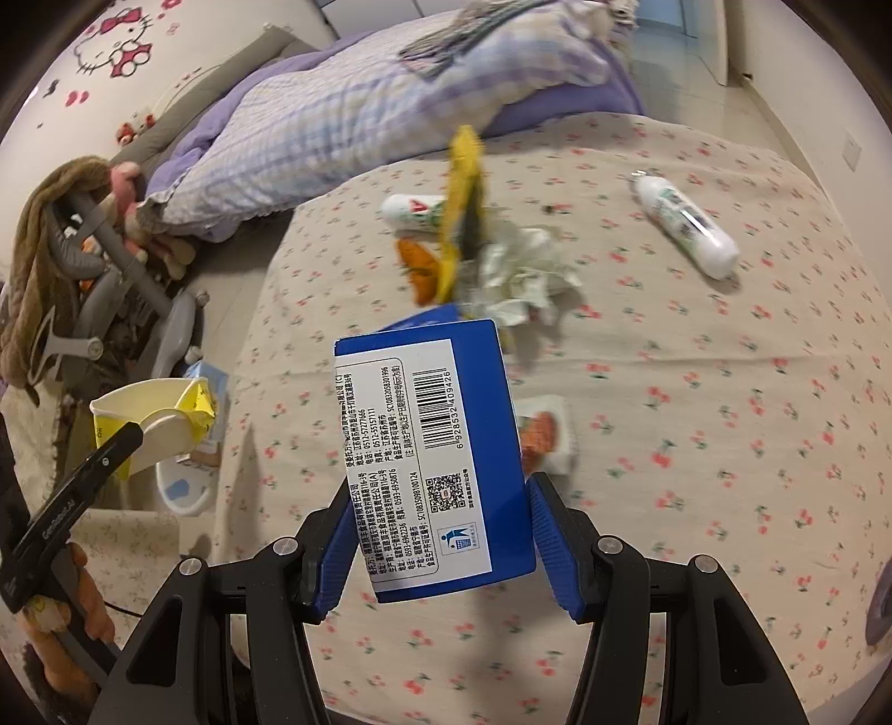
In this picture, the blue box @ 432,449 is positioned, with respect to the floral cloth @ 732,411, to the left.
the floral cloth @ 732,411 is the destination; in depth from the camera, the blue box @ 432,449 goes farther
